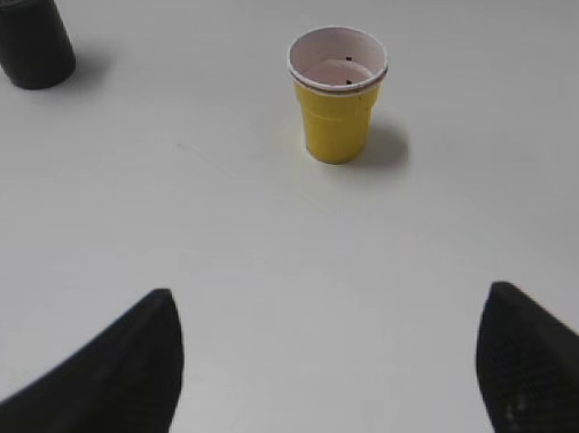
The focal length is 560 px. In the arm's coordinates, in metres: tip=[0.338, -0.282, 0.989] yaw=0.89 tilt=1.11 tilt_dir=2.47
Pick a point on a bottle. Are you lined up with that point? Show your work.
Bottle: at (12, 0)
Spot straight below the gripper: below the picture
Error right in the picture ~ -0.236 m
Error up in the picture ~ 0.337 m
Picture right, in the arm's axes = (cos(yaw), sin(yaw)) = (cos(0.89), sin(0.89)) = (0.629, 0.777)
Picture up, in the arm's axes = (-sin(yaw), cos(yaw)) = (-0.777, 0.629)
Move = error right * picture right + error up * picture up = -0.236 * (0.629, 0.777) + 0.337 * (-0.777, 0.629) = (-0.410, 0.029) m
Goal = tip + move = (0.338, -0.282) + (-0.410, 0.029) = (-0.072, -0.253) m
Distance to move = sqrt((-0.410)**2 + 0.029**2) = 0.411 m
Lined up (within 0.02 m)? 0.411 >= 0.02, so no
